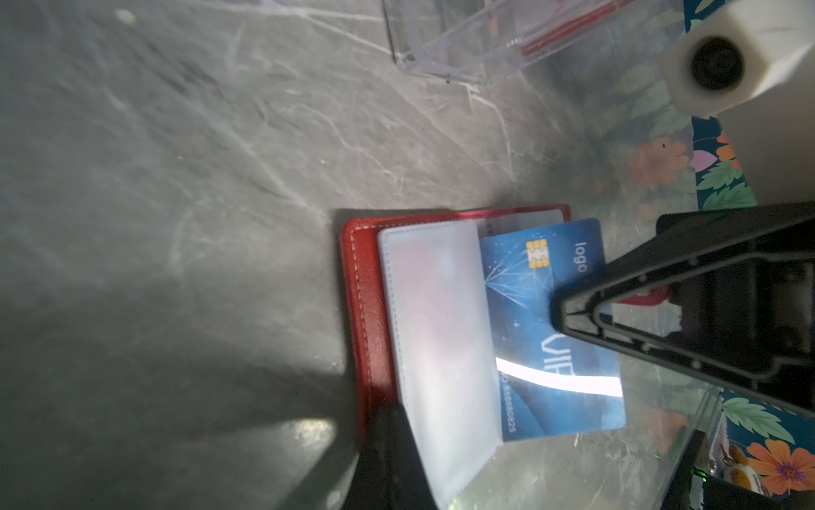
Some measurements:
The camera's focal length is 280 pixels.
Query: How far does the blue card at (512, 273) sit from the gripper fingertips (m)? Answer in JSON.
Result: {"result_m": 0.075}
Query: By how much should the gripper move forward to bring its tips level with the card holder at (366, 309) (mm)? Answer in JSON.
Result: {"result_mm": 17}
